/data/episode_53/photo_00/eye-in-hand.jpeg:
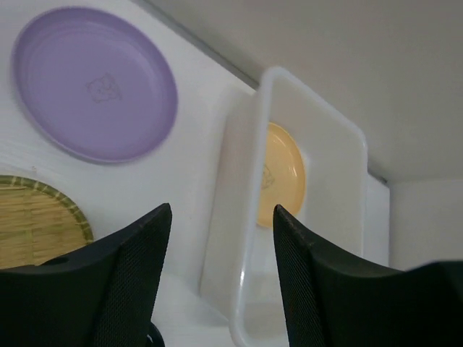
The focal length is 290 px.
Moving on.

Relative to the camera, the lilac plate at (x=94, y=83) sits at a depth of 370 mm.
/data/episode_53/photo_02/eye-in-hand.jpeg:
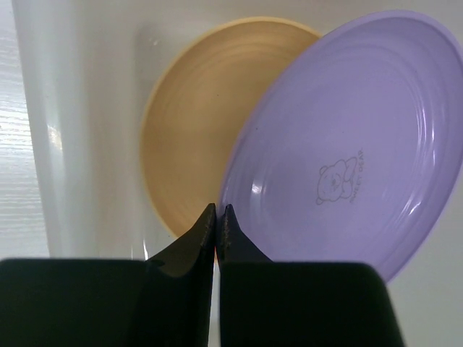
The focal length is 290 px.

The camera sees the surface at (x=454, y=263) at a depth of 393 mm.
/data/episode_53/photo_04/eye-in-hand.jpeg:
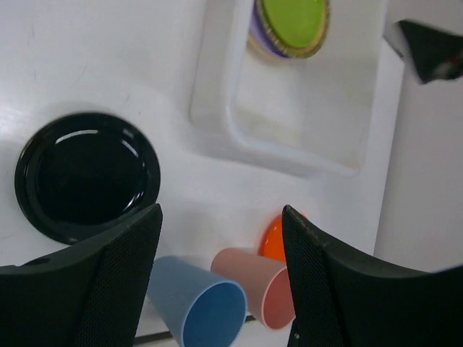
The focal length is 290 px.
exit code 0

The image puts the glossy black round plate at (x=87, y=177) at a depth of 321 mm.
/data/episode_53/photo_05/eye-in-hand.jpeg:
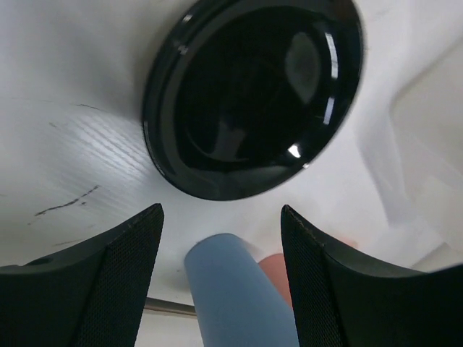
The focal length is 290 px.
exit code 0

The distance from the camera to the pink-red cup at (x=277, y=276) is 328 mm.
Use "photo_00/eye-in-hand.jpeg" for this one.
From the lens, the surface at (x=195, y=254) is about 438 mm away.
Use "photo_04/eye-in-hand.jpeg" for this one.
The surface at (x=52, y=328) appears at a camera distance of 63 mm.
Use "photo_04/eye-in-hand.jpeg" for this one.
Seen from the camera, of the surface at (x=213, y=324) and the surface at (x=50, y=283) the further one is the surface at (x=213, y=324).
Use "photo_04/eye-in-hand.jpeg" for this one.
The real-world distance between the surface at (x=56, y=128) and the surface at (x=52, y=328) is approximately 282 mm.
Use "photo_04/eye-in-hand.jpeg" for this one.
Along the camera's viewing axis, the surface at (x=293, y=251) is 116 mm out.
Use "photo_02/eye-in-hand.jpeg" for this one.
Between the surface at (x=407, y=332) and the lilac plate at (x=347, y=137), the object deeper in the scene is the surface at (x=407, y=332).
